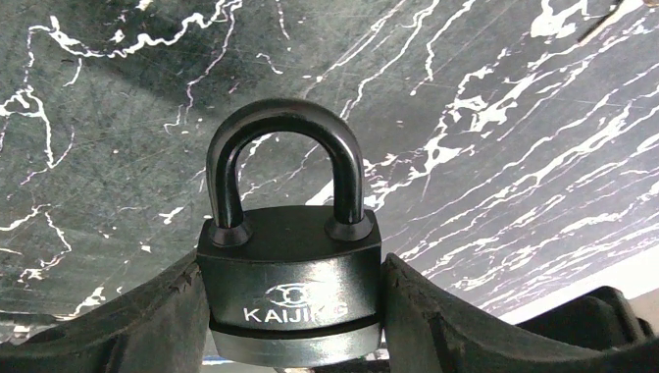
- camera depth of the surface at 424,135 (metres): 0.23
- the surface at 38,9 compared to the surface at 116,79, nearer: surface at 38,9
- foreground pick, the surface at 301,140 vs the surface at 257,119: surface at 257,119
- camera depth of the surface at 570,329 (metres): 0.16
- distance from camera to the surface at 467,117 (metres): 0.22
- direct distance the surface at 38,9–the surface at 570,329 (metres): 0.21
